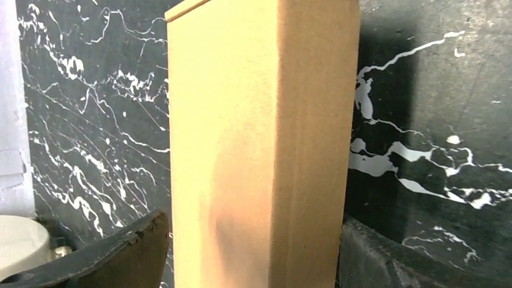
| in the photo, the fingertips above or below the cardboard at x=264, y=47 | below |
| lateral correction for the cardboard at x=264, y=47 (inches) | right: 0.2 |
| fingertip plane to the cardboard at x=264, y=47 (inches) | 0.9 |
